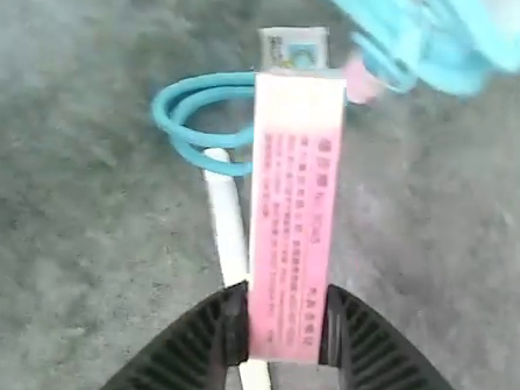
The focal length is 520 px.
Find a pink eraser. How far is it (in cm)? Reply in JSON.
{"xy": [300, 110], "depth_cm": 10.7}
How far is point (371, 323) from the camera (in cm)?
11.5
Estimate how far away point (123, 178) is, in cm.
23.4
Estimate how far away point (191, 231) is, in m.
0.24
